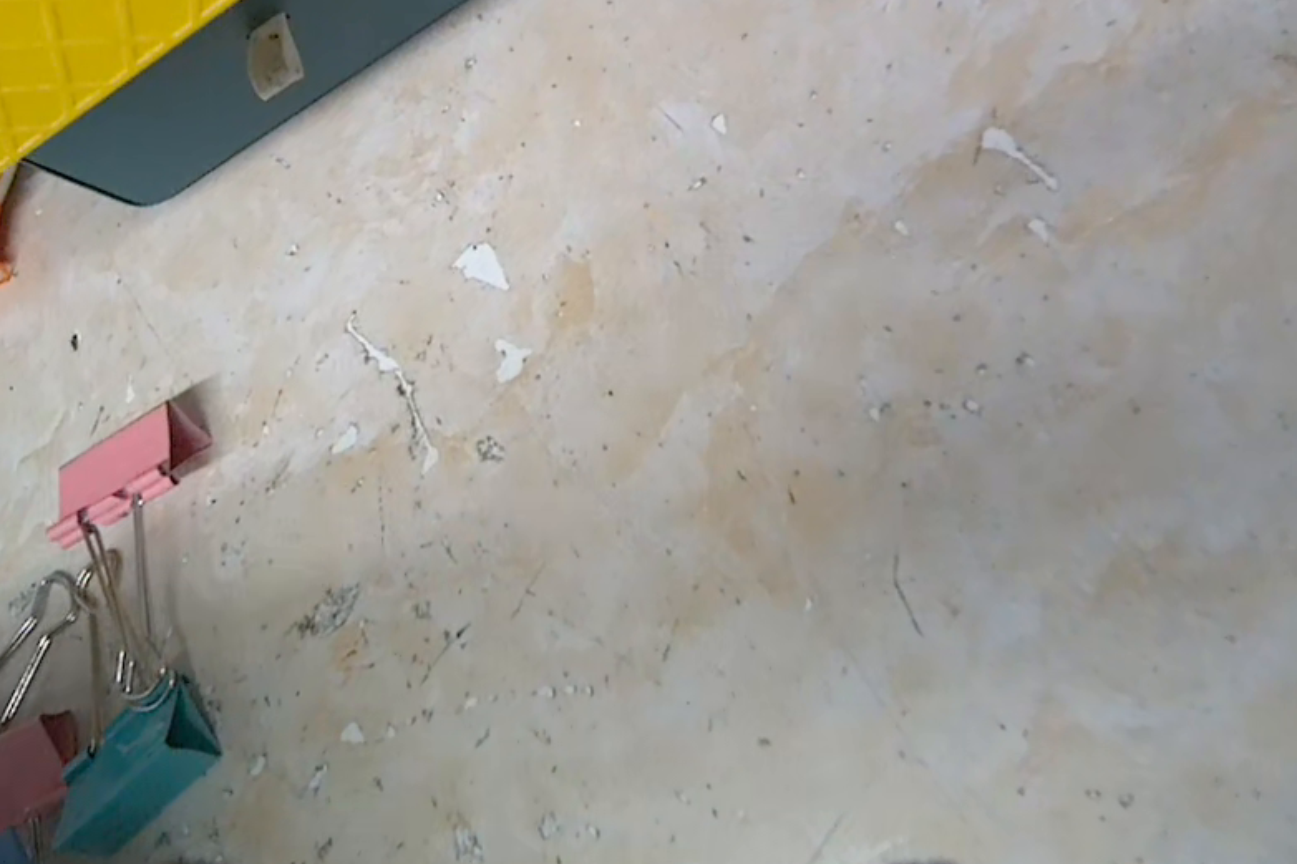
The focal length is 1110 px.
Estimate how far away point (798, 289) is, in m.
0.27
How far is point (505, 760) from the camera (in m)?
0.27
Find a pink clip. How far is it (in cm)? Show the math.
Pixel: (128, 466)
Opposite edges: (60, 512), (198, 426)
Size in the image = sqrt((198 - 60)**2 + (512 - 426)**2) = 163 px
Actual size ~ 5.0 cm
Depth = focal length * actual size / size in the image = 1110 * 5.0 / 163 = 34.0 cm
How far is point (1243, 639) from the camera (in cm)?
20.6
